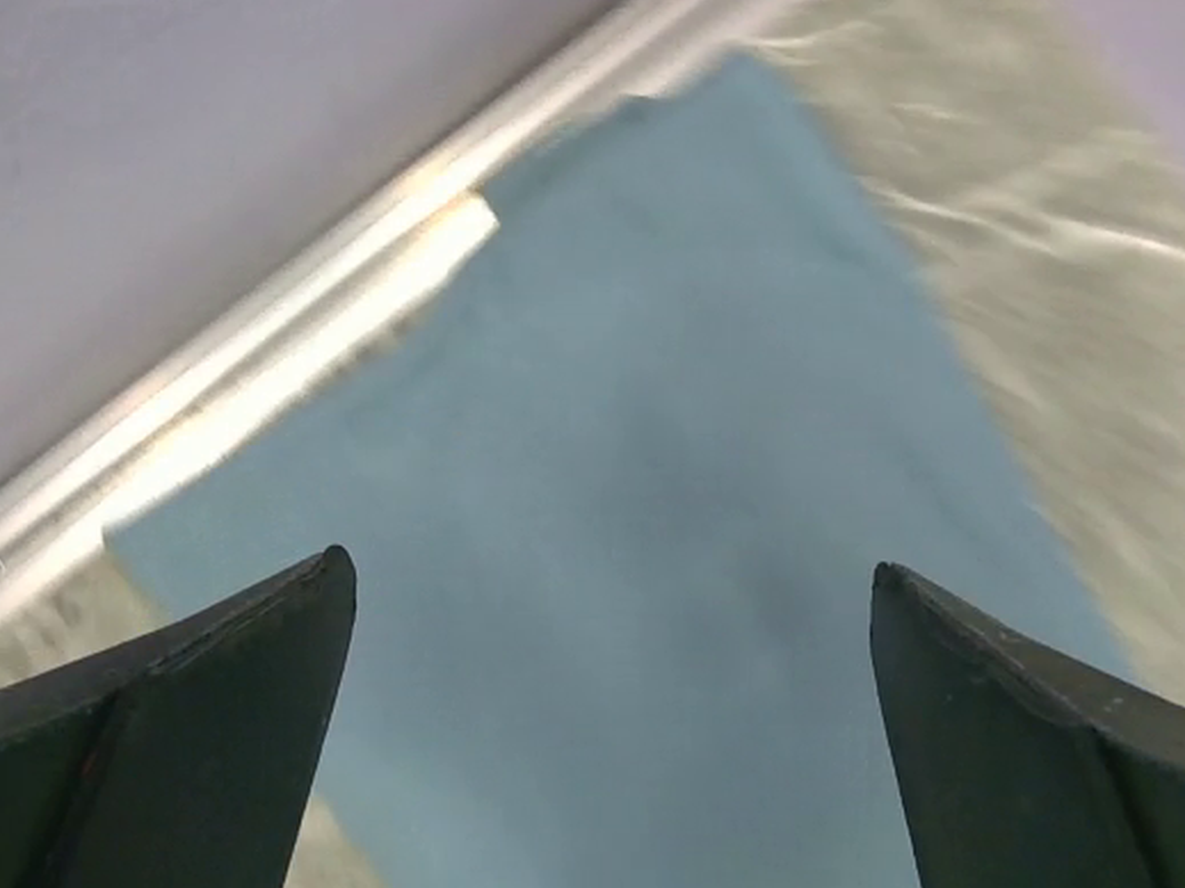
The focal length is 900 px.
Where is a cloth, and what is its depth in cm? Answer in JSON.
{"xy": [619, 489], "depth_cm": 32.4}
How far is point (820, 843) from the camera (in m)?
0.329
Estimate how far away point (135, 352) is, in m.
0.320
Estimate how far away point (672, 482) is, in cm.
32.4
